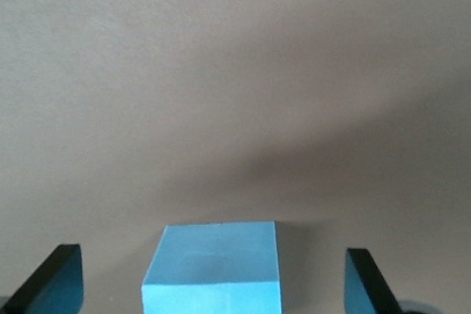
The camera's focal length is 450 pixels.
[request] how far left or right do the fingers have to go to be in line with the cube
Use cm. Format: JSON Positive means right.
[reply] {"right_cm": -0.3}
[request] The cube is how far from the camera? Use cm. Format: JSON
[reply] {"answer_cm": 19.2}
